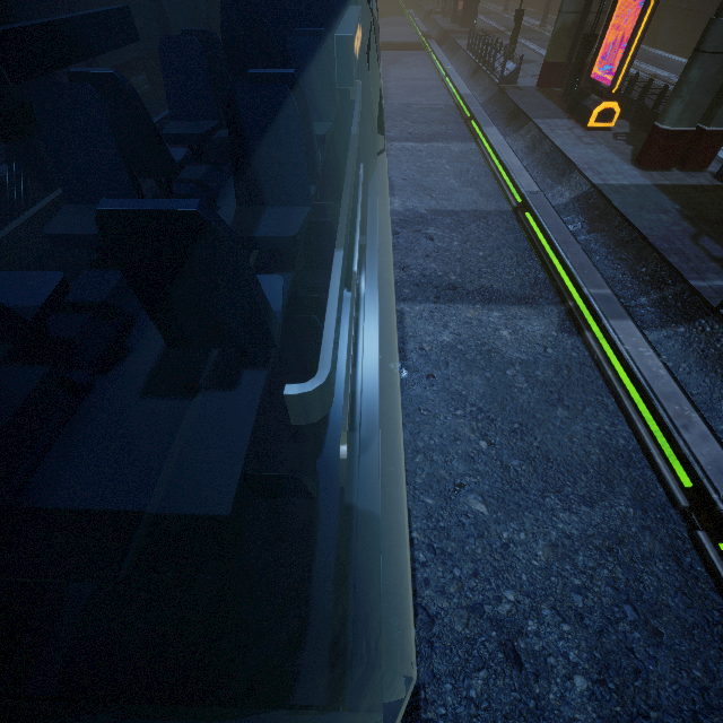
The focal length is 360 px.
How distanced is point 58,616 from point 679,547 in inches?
295

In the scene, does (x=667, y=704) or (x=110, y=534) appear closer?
(x=110, y=534)

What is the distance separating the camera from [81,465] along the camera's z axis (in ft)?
5.74

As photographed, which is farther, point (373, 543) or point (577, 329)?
point (577, 329)

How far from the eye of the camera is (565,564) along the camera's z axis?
17.0 feet

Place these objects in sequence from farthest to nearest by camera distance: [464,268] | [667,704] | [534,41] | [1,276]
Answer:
[534,41] → [464,268] → [667,704] → [1,276]

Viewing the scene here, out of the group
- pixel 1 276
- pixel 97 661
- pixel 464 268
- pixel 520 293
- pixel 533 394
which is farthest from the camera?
pixel 464 268

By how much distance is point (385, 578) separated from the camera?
5.05m

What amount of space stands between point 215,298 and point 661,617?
6681 mm

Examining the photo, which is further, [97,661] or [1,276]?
[97,661]

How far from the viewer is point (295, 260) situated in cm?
265

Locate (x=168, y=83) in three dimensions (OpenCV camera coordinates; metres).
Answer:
(-1.95, -2.82, 3.67)

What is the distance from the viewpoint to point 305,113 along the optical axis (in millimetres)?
2596

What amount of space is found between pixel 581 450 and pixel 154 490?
6.82 metres

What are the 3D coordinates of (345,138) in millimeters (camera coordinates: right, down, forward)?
(-306, -4173, 6762)

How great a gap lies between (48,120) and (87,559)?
8.52ft

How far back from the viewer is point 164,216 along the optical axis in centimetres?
111

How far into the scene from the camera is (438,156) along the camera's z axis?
15.8 meters

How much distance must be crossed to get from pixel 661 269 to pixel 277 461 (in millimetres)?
9945

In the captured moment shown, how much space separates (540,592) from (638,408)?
3959mm

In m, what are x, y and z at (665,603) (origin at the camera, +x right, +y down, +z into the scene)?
(4.09, 3.26, 4.86)

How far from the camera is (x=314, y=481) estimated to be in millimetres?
3088

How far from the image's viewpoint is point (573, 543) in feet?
17.6
